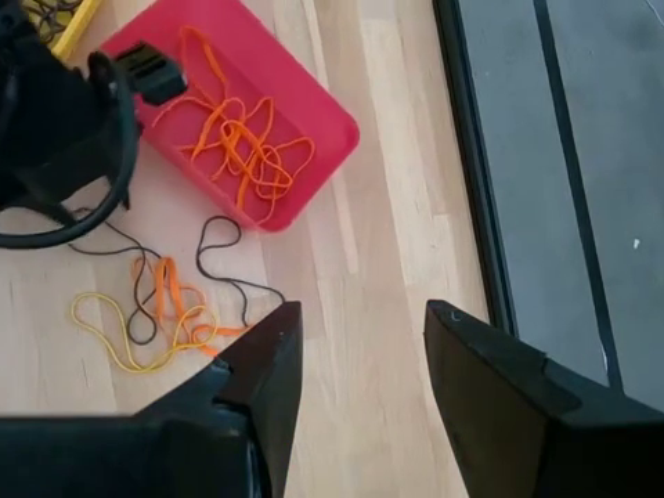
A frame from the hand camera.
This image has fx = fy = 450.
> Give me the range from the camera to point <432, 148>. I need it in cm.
Around 49.2 cm.
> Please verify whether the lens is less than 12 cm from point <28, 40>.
No
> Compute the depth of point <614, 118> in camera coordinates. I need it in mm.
About 1752 mm from the camera.
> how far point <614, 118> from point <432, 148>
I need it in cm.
~164.2 cm
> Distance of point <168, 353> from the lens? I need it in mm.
The depth is 370 mm.
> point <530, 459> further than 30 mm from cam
Yes
